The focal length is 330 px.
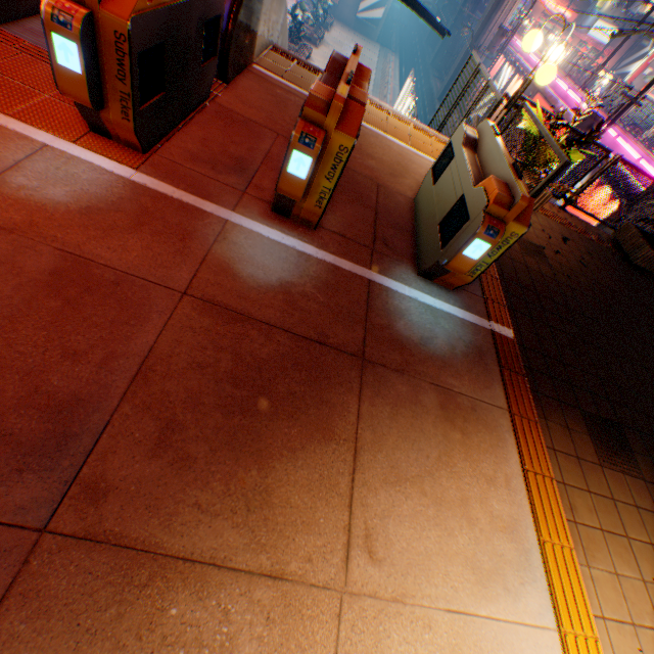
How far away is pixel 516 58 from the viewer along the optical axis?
2611 cm

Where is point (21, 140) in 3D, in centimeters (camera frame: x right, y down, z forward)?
(-247, -151, 265)

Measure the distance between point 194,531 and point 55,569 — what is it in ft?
1.84

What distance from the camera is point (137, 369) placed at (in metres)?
2.01

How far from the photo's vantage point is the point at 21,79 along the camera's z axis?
3031 mm

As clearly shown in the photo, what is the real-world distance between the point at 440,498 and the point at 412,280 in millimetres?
2181

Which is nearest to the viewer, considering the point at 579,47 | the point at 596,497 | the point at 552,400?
the point at 596,497

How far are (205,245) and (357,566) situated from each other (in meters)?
2.54

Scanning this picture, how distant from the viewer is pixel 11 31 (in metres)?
3.38

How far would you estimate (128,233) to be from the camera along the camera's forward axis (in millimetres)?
2537

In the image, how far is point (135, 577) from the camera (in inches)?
59.0

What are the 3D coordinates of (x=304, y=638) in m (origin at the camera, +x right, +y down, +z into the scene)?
(-0.11, 1.53, 1.61)

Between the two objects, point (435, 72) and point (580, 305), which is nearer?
point (580, 305)

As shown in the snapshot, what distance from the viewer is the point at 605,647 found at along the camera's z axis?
2156 millimetres

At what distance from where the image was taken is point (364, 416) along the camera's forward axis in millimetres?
2432

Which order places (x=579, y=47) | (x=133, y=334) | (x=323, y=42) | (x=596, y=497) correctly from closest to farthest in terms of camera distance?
(x=133, y=334) < (x=596, y=497) < (x=323, y=42) < (x=579, y=47)

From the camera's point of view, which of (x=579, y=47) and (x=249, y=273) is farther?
(x=579, y=47)

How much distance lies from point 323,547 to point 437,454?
111 centimetres

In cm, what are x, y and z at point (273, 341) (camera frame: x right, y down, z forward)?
(-41, 11, 249)

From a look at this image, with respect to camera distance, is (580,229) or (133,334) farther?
(580,229)

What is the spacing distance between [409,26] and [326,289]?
8454cm

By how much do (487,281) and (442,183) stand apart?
1362mm

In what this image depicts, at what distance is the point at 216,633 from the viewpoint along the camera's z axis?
1.50 meters
